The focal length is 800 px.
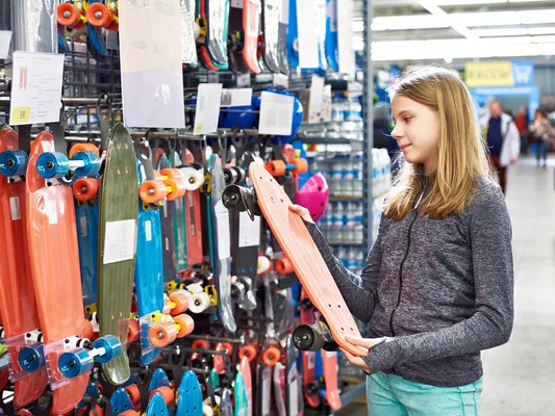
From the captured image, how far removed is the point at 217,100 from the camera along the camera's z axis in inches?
104

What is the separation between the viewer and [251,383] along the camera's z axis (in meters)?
3.21

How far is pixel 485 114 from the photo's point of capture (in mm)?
19894

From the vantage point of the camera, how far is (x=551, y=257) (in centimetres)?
864

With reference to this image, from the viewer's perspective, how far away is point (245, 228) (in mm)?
2903

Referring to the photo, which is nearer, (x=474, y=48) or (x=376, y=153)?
(x=376, y=153)

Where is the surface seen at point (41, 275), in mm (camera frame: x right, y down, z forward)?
(-597, 170, 2023)

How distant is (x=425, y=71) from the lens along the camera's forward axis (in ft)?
6.46

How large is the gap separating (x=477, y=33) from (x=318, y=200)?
711 inches

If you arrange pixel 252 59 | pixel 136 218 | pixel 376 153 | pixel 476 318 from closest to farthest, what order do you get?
pixel 476 318
pixel 136 218
pixel 252 59
pixel 376 153

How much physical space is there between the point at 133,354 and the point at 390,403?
3.80 ft

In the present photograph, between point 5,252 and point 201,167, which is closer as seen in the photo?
point 5,252

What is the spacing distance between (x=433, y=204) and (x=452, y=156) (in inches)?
4.8

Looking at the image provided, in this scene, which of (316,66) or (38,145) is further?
(316,66)

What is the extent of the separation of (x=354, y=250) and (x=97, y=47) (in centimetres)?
253

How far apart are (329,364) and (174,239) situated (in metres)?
1.41

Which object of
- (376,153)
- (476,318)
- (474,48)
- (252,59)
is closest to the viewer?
(476,318)

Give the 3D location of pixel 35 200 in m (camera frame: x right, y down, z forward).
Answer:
(-0.61, -0.02, 2.01)

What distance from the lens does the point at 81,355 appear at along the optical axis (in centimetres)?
197

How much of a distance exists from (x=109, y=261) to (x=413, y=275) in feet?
2.66

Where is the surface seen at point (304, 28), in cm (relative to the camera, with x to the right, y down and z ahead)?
(11, -74, 329)

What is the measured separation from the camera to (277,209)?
1976 mm

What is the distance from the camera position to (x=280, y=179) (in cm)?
318
